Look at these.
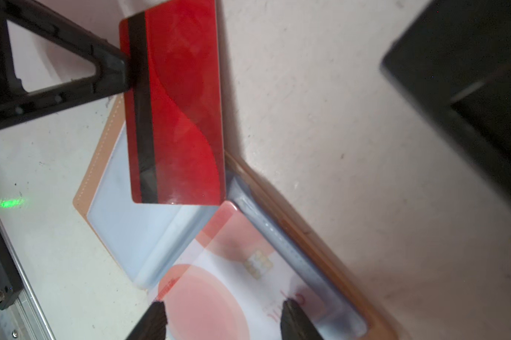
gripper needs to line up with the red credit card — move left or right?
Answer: Left
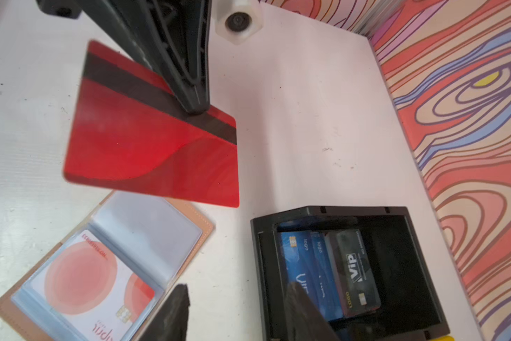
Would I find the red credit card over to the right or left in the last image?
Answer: Left
